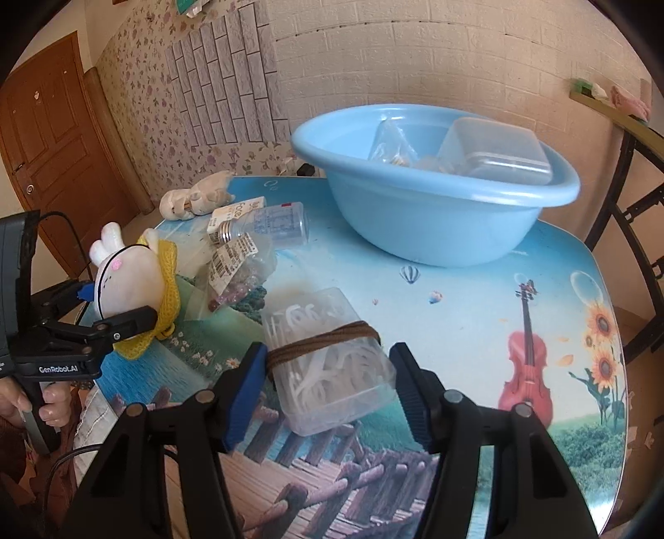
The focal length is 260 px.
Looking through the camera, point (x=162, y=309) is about 15.6 centimeters away.
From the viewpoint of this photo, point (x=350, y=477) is 10.1 centimeters away.
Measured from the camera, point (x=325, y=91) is 62.9 centimeters away.
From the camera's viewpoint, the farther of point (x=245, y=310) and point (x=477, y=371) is point (x=245, y=310).
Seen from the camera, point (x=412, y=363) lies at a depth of 9.4 centimeters.
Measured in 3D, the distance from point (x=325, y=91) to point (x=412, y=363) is 81.9 centimeters.
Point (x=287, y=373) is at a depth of 10.6 centimeters.
